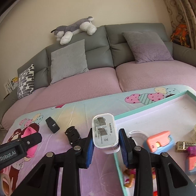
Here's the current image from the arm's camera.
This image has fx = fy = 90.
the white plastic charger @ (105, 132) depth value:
9.6 centimetres.
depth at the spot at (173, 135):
14.8 centimetres.
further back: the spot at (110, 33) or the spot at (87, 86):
The spot at (110, 33).
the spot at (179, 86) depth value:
28.8 centimetres.
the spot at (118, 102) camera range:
31.8 centimetres.
